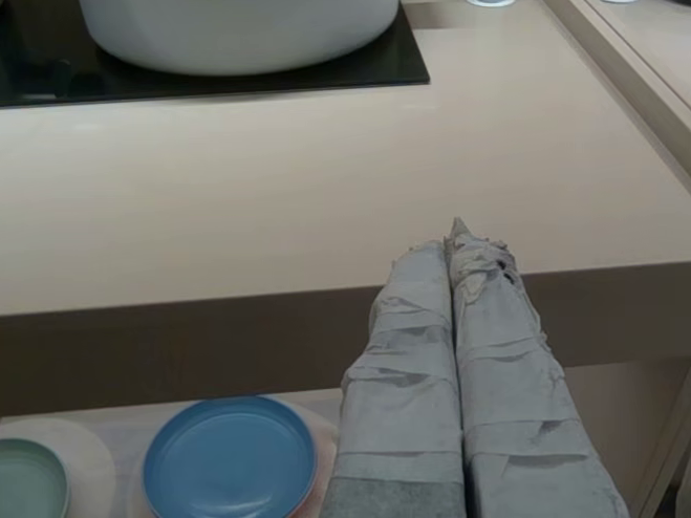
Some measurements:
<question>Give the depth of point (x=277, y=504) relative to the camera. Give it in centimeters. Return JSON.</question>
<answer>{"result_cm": 72}</answer>
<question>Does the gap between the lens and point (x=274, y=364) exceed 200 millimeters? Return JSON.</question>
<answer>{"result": true}</answer>
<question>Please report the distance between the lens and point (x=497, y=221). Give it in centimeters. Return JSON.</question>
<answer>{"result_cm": 43}</answer>
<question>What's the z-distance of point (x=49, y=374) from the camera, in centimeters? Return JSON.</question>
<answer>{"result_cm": 42}</answer>
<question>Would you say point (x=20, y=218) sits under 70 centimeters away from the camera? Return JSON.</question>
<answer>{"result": true}</answer>
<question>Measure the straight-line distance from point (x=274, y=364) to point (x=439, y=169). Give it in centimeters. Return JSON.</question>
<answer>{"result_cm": 18}</answer>
